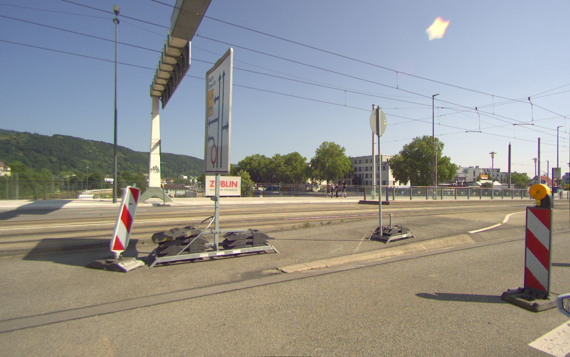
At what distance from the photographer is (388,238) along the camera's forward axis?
6.86 metres

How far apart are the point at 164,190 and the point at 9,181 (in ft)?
33.7

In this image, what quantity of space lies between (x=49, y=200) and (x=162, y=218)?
15.2 metres

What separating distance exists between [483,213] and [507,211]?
2.39 m

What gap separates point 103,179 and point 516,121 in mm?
30216

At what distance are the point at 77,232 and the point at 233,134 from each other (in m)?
4.58

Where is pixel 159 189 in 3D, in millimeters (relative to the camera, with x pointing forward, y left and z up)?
(20707, 9024, -593)

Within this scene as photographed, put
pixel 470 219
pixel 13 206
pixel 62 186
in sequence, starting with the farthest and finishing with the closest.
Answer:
pixel 62 186 → pixel 13 206 → pixel 470 219

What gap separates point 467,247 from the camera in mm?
6629

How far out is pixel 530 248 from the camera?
3914 millimetres

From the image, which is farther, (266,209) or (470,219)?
(266,209)

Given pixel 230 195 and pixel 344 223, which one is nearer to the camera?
pixel 344 223

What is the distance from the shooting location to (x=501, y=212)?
12.9m

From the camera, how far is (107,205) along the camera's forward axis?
57.7 ft

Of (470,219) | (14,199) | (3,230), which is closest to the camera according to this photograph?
(3,230)

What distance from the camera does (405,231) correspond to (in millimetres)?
7139

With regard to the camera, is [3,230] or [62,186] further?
[62,186]

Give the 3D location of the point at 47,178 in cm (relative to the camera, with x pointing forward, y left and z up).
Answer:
(2096, 1720, 12)

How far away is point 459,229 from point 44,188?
84.4ft

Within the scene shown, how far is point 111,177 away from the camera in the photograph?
19.2 meters

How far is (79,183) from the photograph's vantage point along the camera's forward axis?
2189 centimetres

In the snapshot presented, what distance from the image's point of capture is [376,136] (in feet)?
22.5

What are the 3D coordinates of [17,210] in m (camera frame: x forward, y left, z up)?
(13.92, 12.82, -1.38)
